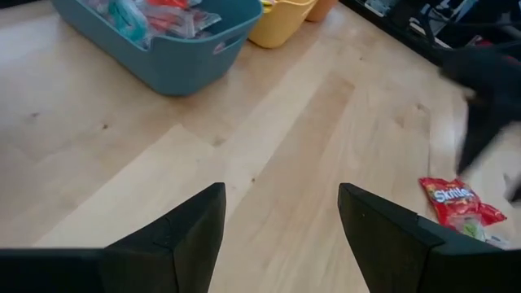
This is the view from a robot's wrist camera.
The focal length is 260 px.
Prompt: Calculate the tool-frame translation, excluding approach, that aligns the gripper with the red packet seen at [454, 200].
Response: You'd go 224 mm to the right and 113 mm down.

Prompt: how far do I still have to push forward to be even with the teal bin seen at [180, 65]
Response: Roughly 143 mm.

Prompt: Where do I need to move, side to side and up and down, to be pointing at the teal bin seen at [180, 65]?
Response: Translate 82 mm to the left and 46 mm up.

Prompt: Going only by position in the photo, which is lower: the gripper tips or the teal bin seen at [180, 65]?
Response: In the photo, the gripper tips appear lower than the teal bin seen at [180, 65].

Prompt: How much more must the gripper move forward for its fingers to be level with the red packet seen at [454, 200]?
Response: Something like 183 mm.

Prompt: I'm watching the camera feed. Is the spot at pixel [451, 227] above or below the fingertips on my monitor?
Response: The spot at pixel [451, 227] appears below the fingertips in the picture.

